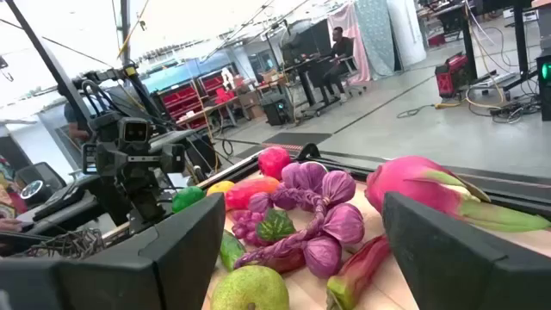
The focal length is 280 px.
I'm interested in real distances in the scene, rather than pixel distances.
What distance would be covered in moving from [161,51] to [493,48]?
171.25 inches

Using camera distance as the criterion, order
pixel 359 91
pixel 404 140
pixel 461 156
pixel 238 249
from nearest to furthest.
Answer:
pixel 238 249
pixel 461 156
pixel 404 140
pixel 359 91

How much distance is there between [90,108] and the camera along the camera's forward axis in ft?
2.894

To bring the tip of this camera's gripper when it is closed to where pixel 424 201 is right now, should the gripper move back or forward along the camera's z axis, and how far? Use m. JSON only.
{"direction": "forward", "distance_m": 0.187}

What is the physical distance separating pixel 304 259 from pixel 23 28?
0.915 meters

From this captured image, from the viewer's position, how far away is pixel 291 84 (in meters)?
3.694

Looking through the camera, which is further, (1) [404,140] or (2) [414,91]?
(2) [414,91]

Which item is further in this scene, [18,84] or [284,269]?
[18,84]

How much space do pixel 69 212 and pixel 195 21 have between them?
12.564 feet

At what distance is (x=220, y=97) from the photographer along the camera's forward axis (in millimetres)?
4139

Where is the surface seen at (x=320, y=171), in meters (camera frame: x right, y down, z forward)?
(0.067, 0.027, 0.441)

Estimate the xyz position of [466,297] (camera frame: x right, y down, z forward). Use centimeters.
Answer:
(4.4, 3.3, 6.5)

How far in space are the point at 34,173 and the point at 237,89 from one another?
103.04 inches

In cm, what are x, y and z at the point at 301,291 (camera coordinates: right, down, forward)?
(2.8, 15.9, 32.5)

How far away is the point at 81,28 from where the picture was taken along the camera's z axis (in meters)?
3.132

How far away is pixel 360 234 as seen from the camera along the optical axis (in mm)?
312

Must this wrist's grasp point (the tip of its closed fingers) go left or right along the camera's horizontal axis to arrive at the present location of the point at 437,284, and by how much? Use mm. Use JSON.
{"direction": "right", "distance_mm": 32}

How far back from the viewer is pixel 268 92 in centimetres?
395.2

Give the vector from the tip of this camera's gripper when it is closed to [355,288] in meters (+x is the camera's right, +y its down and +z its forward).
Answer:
(0.067, 0.116, 0.173)

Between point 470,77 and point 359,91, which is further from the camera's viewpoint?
point 359,91

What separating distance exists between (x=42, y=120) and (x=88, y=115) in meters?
3.578

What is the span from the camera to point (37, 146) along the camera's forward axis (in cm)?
342.2

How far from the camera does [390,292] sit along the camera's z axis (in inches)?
11.00

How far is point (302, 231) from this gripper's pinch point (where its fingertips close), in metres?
0.257

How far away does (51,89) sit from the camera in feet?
11.223

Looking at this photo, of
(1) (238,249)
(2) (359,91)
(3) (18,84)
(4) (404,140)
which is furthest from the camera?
(2) (359,91)
